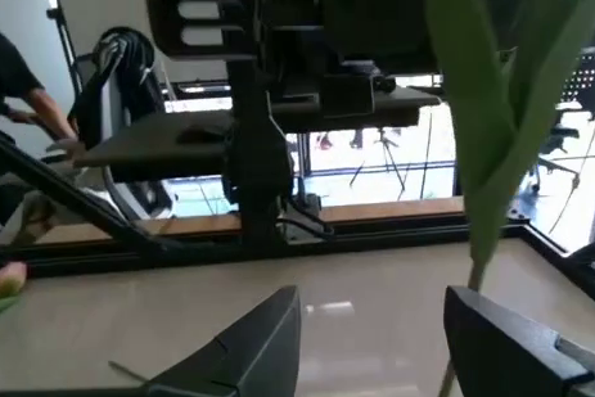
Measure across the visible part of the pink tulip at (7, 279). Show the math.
True span ≈ 3.9 cm
Endpoints: (7, 264), (7, 296)
Span in pixels = 296 - 264 = 32 px
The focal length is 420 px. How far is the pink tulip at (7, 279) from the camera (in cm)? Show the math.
Depth = focal length * true span / span in pixels = 420 * 3.9 / 32 = 51.2 cm
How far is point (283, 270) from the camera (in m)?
0.543
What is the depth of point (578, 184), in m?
3.135
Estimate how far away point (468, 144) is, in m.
0.103
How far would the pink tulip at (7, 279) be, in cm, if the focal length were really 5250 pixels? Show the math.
Depth = focal length * true span / span in pixels = 5250 * 3.9 / 32 = 639.8 cm
